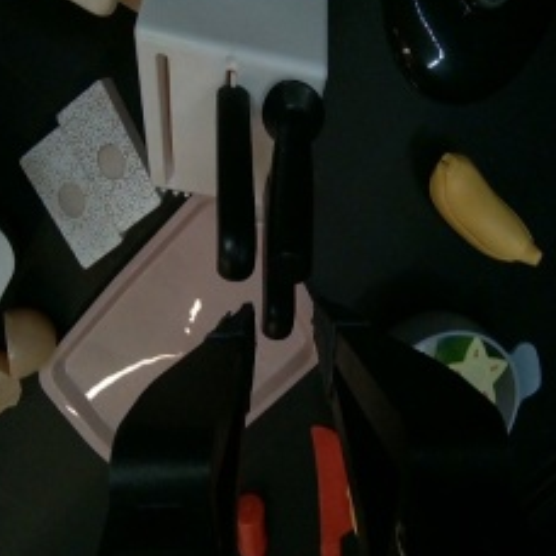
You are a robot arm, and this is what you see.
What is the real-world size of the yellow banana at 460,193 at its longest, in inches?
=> 3.2 inches
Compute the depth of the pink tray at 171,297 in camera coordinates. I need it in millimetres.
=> 318 millimetres
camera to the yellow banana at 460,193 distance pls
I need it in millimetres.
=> 263 millimetres
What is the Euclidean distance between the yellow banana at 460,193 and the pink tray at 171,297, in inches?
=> 9.0 inches
